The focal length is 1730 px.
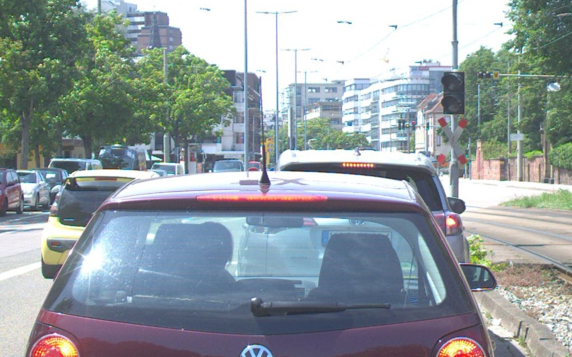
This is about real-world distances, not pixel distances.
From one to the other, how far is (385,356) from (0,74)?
58903 mm

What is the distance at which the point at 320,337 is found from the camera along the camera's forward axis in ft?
17.1

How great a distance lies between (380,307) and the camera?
18.2 ft

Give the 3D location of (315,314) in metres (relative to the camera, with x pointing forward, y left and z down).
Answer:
(5.63, -0.10, 0.44)

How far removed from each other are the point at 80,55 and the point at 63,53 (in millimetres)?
984

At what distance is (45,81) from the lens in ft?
232

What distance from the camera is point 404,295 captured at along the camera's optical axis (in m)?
5.58

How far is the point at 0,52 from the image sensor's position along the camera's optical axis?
6288 cm

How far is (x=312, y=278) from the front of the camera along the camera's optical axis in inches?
206

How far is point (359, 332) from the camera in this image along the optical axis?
17.2 ft

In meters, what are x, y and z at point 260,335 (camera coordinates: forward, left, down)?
(5.18, 0.08, 0.47)

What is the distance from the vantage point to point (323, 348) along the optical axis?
519 centimetres

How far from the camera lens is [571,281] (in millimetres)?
22752

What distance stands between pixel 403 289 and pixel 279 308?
1.34ft

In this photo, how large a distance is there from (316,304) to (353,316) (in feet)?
0.56

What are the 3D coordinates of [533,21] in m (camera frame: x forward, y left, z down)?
(77.35, -11.14, -7.01)
